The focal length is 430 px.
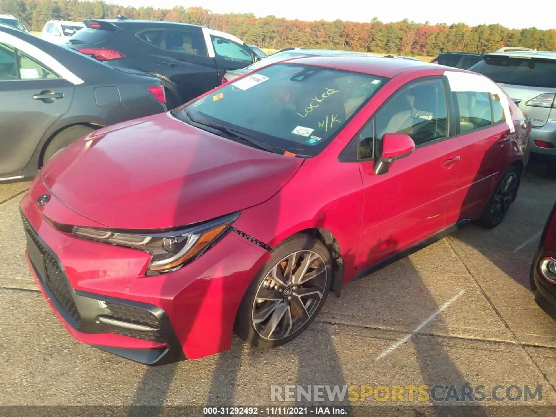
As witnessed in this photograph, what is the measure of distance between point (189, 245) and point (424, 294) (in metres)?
2.05

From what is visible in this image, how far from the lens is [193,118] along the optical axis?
3.25 meters

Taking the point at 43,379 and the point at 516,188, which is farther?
the point at 516,188

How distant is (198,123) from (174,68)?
475cm

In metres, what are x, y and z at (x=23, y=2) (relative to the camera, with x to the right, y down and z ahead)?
(-27.69, -22.45, 47.31)

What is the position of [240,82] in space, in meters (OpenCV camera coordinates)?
(-0.32, -1.05, 3.64)

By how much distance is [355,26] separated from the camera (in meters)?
54.2

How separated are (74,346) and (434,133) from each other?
2.84 m

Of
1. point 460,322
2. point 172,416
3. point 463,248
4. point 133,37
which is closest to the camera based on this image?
point 172,416

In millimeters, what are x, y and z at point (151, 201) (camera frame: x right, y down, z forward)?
(-627, -34, 2158)

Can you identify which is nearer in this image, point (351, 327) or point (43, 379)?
point (43, 379)

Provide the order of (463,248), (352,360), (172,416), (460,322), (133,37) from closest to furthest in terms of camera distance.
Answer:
(172,416)
(352,360)
(460,322)
(463,248)
(133,37)

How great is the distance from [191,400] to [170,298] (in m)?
0.60

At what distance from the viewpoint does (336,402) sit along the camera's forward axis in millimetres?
2312

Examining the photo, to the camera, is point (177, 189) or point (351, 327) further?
point (351, 327)

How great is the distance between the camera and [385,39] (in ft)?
167

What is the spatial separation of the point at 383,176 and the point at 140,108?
2.76m

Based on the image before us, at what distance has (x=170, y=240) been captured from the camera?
205cm

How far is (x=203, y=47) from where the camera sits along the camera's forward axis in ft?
26.2

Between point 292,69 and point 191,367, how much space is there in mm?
2373

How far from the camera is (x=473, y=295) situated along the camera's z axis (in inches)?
134

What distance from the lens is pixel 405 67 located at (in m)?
3.29

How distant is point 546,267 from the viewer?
292 cm
